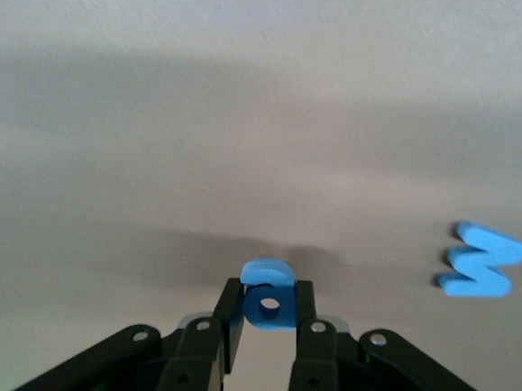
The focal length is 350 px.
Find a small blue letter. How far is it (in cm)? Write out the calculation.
Location: (266, 295)
Opposite edges: (268, 259), (268, 330)
Span in the image = 330 - 259 = 71 px
Actual span ≈ 3.0 cm
Distance from the camera = focal length * actual span / span in the image = 350 * 3.0 / 71 = 14.8 cm
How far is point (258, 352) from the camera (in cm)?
20.3
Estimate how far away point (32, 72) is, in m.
0.155
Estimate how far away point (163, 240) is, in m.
0.181
